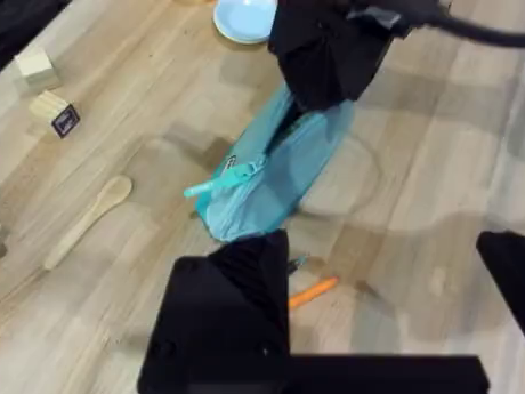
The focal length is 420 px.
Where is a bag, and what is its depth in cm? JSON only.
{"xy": [269, 171], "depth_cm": 34.9}
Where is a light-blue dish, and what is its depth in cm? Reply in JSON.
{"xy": [244, 18], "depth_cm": 51.3}
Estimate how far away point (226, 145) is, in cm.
45.3
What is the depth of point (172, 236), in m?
0.407
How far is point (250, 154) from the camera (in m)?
0.352
